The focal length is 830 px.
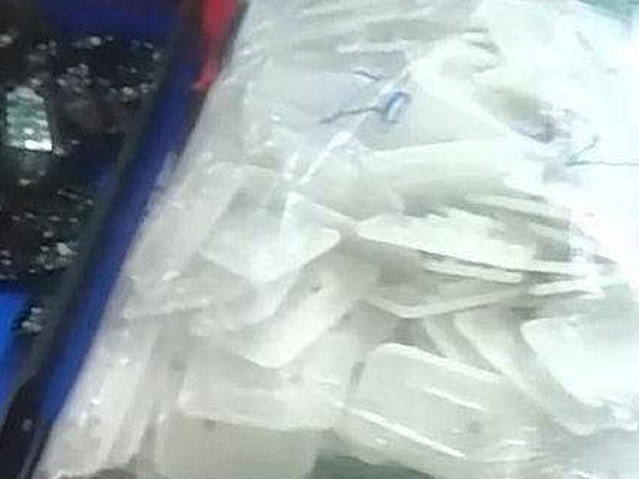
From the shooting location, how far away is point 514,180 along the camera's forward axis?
0.328 metres

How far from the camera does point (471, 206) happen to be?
0.341 metres

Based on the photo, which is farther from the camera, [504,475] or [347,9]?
[347,9]

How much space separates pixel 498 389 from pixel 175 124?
0.613m

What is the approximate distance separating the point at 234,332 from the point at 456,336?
0.286 ft

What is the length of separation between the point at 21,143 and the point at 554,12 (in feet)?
1.613

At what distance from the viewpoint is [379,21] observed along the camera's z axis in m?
0.413

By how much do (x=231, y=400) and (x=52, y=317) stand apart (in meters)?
0.320

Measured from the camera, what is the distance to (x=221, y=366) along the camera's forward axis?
1.082ft

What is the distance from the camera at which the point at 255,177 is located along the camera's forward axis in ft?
1.198

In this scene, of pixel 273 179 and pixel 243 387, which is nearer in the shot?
pixel 243 387

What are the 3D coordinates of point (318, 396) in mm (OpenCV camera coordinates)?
(0, 60, 318)

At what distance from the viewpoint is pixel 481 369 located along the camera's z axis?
11.84 inches

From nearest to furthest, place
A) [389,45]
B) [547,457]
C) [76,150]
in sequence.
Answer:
[547,457] < [389,45] < [76,150]

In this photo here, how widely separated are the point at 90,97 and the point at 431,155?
52.4 cm

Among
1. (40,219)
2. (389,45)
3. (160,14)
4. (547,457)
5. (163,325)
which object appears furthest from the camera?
(160,14)

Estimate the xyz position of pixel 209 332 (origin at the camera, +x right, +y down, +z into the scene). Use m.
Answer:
(-0.043, 0.037, 0.336)

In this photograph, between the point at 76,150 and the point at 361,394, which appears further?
the point at 76,150

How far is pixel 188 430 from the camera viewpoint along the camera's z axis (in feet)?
1.116

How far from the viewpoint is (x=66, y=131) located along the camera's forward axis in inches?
30.04

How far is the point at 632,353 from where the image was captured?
304 millimetres

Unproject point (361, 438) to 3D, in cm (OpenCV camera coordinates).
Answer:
(1.6, 7.5, 30.9)

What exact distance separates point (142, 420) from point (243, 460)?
0.160ft
